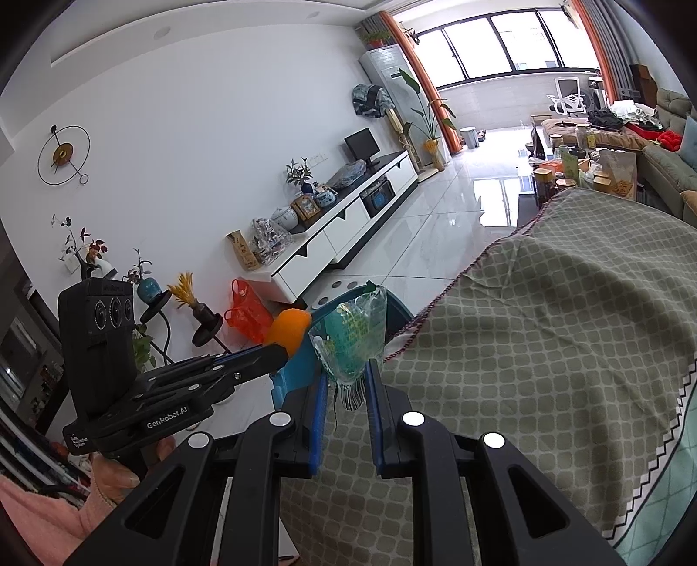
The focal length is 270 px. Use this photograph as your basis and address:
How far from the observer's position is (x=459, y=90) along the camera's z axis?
3092 mm

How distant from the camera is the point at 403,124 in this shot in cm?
256.1

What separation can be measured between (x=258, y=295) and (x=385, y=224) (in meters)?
1.21

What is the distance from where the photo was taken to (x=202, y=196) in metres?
1.45

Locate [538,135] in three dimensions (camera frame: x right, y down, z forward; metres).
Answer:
(1.016, -0.859, 0.917)

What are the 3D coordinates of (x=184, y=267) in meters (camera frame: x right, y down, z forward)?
(-0.963, -0.194, 1.408)

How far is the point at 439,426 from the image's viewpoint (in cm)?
7.2

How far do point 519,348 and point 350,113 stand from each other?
2.94m

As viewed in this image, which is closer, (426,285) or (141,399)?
(141,399)

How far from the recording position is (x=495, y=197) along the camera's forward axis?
1.76 m

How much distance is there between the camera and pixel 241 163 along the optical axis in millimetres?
1607

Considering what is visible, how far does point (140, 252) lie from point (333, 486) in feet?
5.32

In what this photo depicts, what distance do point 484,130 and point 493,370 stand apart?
15.216 ft

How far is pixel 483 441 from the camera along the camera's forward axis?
0.06 meters

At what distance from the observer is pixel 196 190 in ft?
4.62

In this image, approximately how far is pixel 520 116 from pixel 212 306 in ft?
15.49

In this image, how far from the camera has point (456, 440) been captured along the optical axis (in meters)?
0.07

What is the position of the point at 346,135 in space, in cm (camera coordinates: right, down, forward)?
(2.0, -162.4, 229.4)

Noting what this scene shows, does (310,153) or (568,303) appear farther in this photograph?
(310,153)

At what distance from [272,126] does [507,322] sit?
86.37 inches

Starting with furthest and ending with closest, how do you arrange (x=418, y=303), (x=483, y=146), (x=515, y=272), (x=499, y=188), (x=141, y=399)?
(x=483, y=146) → (x=499, y=188) → (x=418, y=303) → (x=515, y=272) → (x=141, y=399)

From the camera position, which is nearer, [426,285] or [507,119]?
[426,285]

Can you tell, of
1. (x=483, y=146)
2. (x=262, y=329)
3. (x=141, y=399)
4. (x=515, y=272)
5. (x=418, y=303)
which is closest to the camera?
(x=141, y=399)
